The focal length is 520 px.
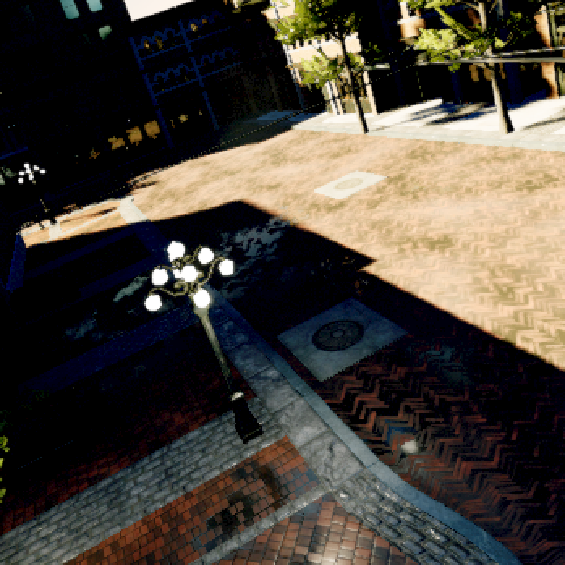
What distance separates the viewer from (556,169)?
606 inches

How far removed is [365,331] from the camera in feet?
36.6

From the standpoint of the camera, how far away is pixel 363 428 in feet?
29.3

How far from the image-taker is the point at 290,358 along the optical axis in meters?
11.1

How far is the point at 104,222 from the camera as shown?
25.0m

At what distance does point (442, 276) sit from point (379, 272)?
152cm

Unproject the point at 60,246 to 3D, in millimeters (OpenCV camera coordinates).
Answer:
(-10554, -1740, 23460)

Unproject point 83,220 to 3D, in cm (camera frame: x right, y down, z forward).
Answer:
(-1075, -337, 2659)

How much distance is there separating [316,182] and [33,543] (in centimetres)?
1583

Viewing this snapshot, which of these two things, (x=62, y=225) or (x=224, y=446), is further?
(x=62, y=225)

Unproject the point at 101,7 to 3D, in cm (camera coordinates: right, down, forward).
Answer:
(-1338, -2039, 3478)

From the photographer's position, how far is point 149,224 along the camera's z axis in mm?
22163

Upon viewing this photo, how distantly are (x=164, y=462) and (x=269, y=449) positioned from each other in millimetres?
1900

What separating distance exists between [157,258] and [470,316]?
436 inches

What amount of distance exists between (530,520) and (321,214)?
11904mm

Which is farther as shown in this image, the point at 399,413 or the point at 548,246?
the point at 548,246

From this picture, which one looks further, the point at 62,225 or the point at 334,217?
the point at 62,225

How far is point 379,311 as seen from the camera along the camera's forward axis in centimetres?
1167

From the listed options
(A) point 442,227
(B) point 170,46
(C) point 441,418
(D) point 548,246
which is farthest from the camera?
(B) point 170,46

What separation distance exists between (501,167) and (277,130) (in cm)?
1864

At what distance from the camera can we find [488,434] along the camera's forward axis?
8.21m

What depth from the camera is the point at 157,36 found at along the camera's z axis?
36.6 meters

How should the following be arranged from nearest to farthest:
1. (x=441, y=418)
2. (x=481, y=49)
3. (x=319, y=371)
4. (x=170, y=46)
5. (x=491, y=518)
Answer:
(x=491, y=518) → (x=441, y=418) → (x=319, y=371) → (x=481, y=49) → (x=170, y=46)
